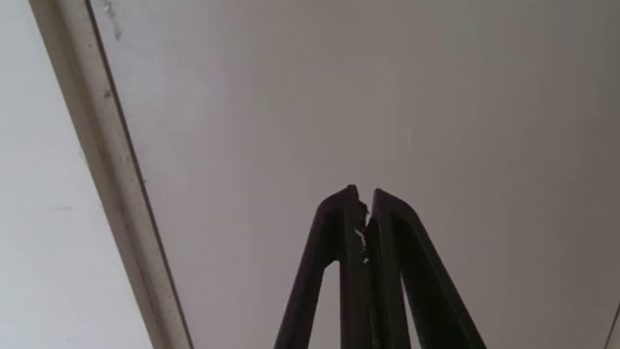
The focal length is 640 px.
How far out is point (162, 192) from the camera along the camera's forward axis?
64.0 cm

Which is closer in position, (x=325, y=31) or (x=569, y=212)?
(x=325, y=31)

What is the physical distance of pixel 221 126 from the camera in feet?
1.953

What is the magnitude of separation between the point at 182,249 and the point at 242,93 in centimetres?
20.2

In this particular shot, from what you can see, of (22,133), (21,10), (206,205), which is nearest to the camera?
(21,10)

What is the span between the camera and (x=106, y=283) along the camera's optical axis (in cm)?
67.1

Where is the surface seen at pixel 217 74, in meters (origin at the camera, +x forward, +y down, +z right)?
(0.565, -0.087, -0.081)

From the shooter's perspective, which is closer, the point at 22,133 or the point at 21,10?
the point at 21,10

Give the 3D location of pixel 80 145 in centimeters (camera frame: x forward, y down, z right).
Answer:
(57.6, -2.6, -20.8)

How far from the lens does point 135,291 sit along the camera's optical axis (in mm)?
682

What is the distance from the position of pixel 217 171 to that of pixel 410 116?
0.193 metres

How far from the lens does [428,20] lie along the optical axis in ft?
1.747

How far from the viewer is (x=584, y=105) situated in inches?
22.43

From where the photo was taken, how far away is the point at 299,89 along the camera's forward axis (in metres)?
0.571

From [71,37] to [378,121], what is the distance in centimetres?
27.8

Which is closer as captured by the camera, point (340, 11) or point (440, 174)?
point (340, 11)

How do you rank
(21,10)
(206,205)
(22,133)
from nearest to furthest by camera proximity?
1. (21,10)
2. (22,133)
3. (206,205)

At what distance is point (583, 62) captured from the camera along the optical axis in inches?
21.53

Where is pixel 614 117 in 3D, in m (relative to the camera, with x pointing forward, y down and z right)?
(0.575, -0.051, 0.275)

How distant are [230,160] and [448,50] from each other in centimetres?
22.4

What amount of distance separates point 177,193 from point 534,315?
427 millimetres

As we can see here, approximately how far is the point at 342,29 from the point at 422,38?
6.8 centimetres

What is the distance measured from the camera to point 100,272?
0.662m
